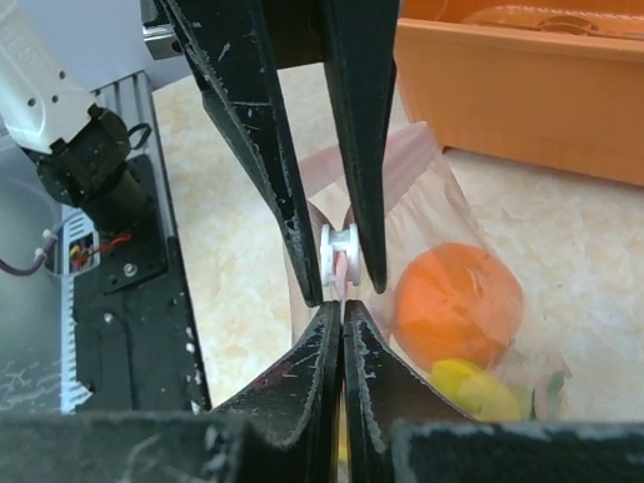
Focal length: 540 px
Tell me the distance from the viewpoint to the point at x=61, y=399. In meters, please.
0.502 m
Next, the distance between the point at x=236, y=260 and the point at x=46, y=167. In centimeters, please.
19.3 cm
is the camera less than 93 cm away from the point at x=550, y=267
yes
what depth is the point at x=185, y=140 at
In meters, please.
0.701 m
